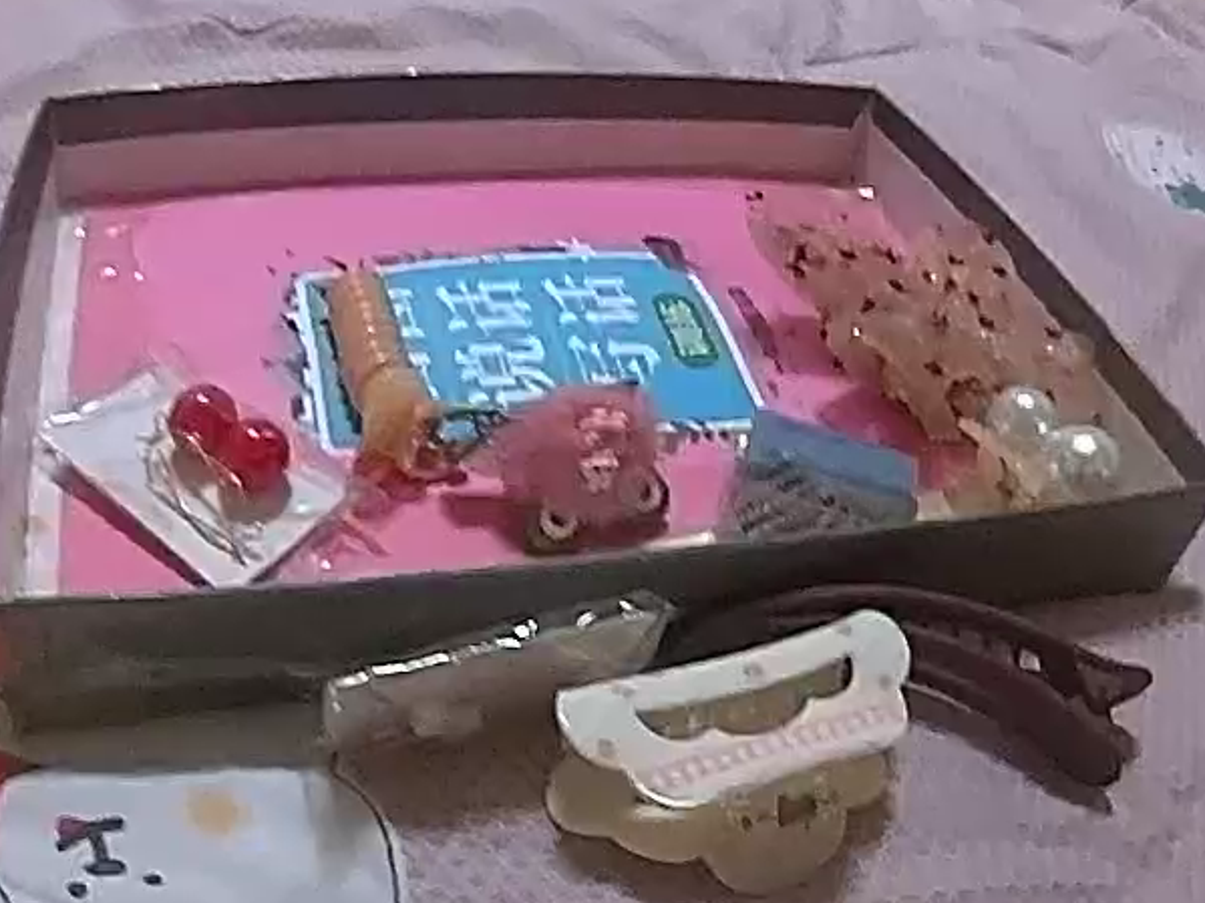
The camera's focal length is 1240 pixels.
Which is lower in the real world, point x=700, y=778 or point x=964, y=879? point x=964, y=879
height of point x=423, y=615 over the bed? roughly 2.1 cm
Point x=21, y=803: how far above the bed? roughly 0.0 cm
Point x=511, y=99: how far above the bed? roughly 1.6 cm
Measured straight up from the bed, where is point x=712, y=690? roughly 2.3 cm
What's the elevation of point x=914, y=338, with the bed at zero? roughly 2.4 cm
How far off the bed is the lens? roughly 20.4 cm
